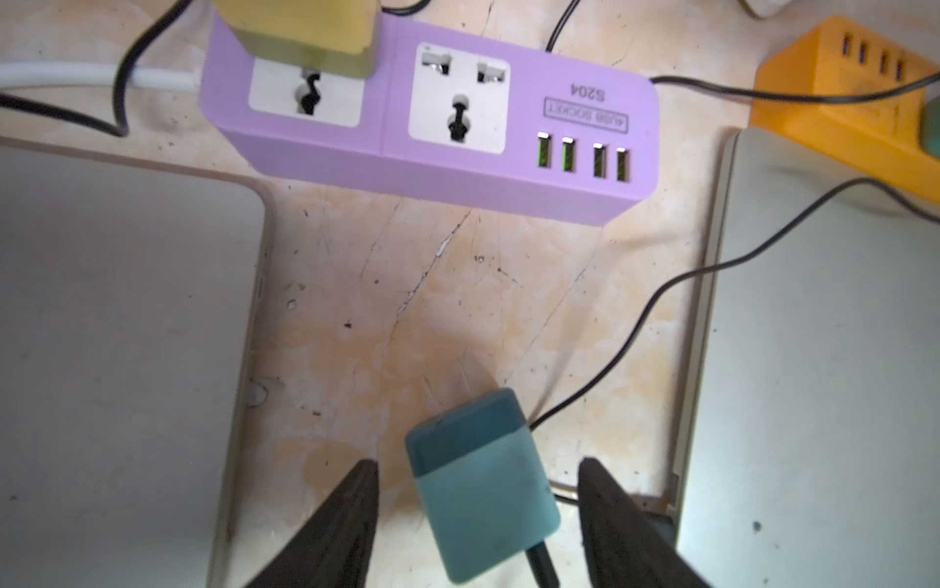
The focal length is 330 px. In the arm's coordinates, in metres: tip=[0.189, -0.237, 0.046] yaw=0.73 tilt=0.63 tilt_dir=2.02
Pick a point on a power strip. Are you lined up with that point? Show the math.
Power strip: pixel (438, 168)
Where the gripper would land if it went straight down: (467, 464)
Error right in the picture ≈ -0.011 m
Error up in the picture ≈ 0.091 m
Picture right, in the arm's axes = (cos(yaw), sin(yaw)) = (cos(0.73), sin(0.73)) = (0.745, 0.667)
Picture up, in the arm's axes = (-sin(yaw), cos(yaw)) = (-0.667, 0.745)
Move = error right · picture right + error up · picture up = -0.011 · (0.745, 0.667) + 0.091 · (-0.667, 0.745) = (-0.069, 0.060) m
New position = tip + move = (0.189, -0.237) + (-0.069, 0.060) = (0.120, -0.177) m
Distance to move = √((-0.069)² + 0.060²) = 0.091 m
Lined up (within 0.02 m)? 0.091 ≥ 0.02, so no
